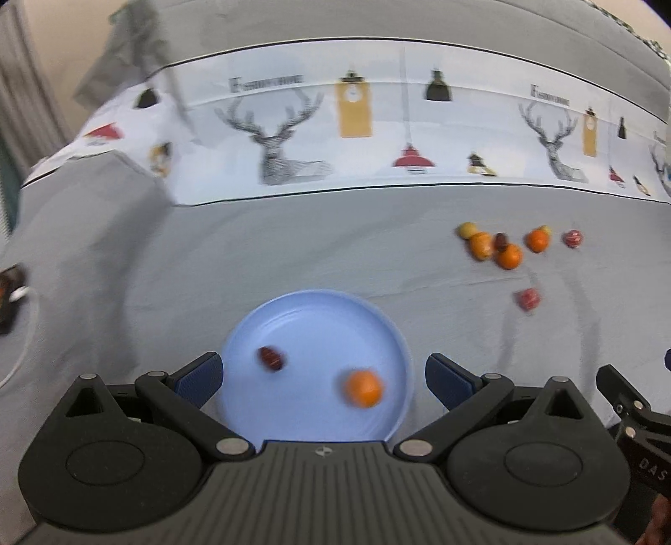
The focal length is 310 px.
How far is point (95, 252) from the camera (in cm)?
28.9
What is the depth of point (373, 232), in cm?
44.3
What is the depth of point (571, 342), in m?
0.32
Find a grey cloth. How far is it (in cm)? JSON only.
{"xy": [336, 243], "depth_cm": 43.3}
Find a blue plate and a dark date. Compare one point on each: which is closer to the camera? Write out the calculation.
Blue plate: pixel (319, 323), depth ≈ 35.7 cm
Dark date: pixel (271, 359), depth ≈ 31.9 cm
Comparison: 31.9 < 35.7
Closer: dark date
